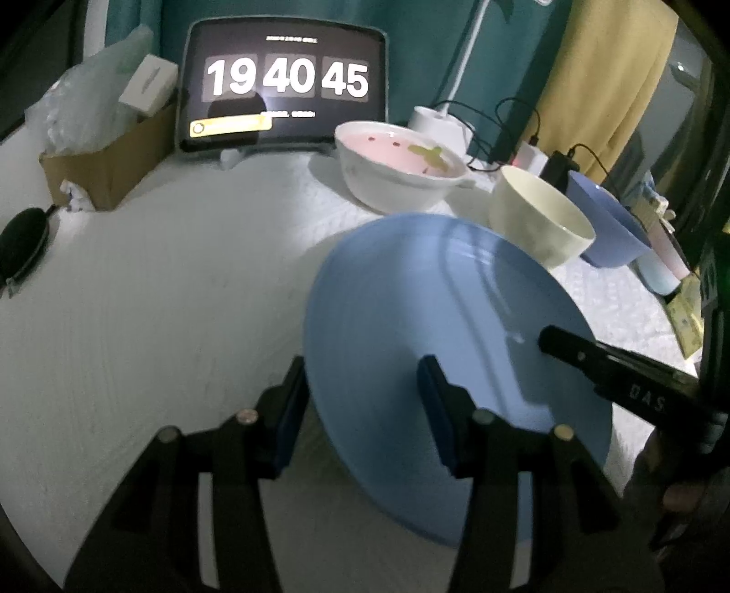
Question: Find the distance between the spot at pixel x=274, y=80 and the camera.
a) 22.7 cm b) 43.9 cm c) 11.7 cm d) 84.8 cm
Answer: a

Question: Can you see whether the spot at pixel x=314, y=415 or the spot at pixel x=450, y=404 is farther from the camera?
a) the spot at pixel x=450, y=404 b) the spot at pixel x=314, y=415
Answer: b

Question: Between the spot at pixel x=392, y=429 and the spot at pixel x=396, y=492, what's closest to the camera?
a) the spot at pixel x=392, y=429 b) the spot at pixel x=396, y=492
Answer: b

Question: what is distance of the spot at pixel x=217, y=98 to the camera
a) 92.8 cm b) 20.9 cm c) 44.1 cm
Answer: b

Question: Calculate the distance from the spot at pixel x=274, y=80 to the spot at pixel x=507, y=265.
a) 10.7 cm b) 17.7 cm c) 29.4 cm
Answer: c

